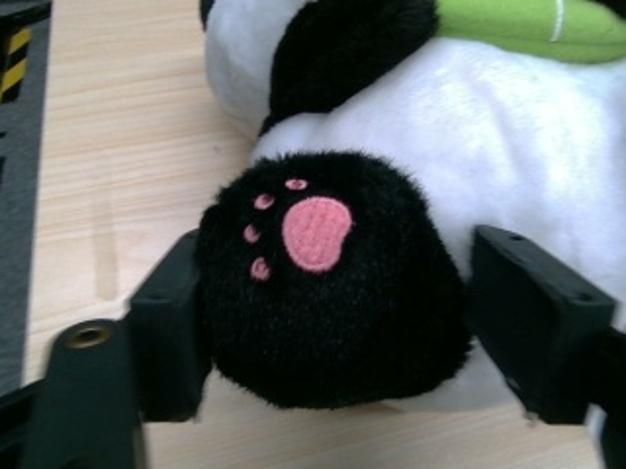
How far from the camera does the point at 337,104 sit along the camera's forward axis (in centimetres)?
12.7

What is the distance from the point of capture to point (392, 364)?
0.101 metres

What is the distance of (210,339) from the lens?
0.081 meters

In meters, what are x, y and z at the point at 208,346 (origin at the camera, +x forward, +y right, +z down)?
(0.083, -0.020, 0.022)

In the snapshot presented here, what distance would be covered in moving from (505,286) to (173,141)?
0.647ft

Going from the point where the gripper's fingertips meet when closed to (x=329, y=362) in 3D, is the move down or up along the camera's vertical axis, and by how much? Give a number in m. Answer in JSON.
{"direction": "down", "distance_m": 0.020}

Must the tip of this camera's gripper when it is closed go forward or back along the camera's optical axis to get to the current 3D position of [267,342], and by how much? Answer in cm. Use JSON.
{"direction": "back", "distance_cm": 3.3}

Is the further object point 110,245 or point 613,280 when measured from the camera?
point 110,245

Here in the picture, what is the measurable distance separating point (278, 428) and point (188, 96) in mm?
191

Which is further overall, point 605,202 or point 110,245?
point 110,245

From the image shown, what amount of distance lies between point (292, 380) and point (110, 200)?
16.1 cm

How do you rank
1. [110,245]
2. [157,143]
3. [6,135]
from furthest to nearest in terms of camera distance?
[6,135] > [157,143] > [110,245]

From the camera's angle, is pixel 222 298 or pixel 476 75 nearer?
pixel 222 298

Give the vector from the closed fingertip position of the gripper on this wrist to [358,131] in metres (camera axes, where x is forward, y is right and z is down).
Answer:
(0.004, 0.003, -0.036)

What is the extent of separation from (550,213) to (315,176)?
2.74 inches

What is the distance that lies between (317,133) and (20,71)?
137.1cm

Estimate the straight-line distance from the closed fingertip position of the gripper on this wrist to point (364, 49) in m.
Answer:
0.061

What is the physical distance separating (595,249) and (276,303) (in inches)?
3.53

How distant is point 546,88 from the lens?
11.7 centimetres

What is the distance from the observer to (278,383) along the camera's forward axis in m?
0.083

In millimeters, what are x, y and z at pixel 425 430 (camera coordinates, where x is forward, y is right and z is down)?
(159, 42, 74)

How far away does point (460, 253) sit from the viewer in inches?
3.78

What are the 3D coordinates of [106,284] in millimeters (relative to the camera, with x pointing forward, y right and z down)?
(186, -91, 22)

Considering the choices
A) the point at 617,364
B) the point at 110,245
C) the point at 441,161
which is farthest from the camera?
the point at 110,245

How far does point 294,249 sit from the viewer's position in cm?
8.3

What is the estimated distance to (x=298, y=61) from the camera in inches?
5.31

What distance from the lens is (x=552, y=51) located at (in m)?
0.122
